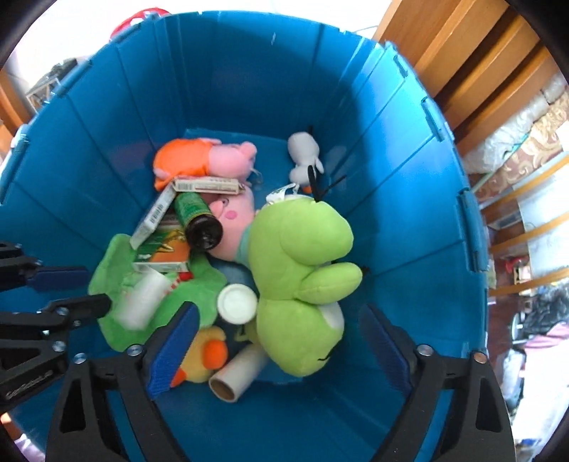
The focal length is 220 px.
Prompt: Which is more close to camera, the spot at pixel (106, 154) or the spot at pixel (262, 169)?
Response: The spot at pixel (106, 154) is closest.

Prompt: What's the camera's distance to the spot at pixel (267, 178)? Use inches.
Response: The camera is 16.5 inches from the spot at pixel (267, 178).

Prompt: Tell me the distance between the camera and the spot at pixel (413, 355). Use inches.
Response: The camera is 2.7 inches from the spot at pixel (413, 355).

Prompt: Not the pixel distance, the real one: how far is the spot at pixel (106, 154) from the spot at pixel (331, 70)? Use inches.
Response: 12.2 inches

Prompt: Which is more close to camera, the spot at pixel (121, 240) or the spot at pixel (173, 135)?
Response: The spot at pixel (121, 240) is the nearer one.

Prompt: the depth at the spot at pixel (331, 70)? Use inches.
Response: Roughly 9.2 inches from the viewpoint.

